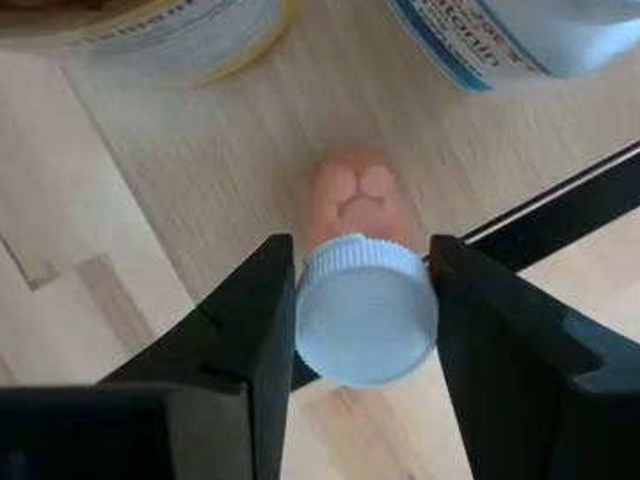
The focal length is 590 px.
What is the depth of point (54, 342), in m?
0.307
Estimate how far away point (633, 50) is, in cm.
16.2
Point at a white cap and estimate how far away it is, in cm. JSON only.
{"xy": [367, 296], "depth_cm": 9.8}
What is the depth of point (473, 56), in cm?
12.4
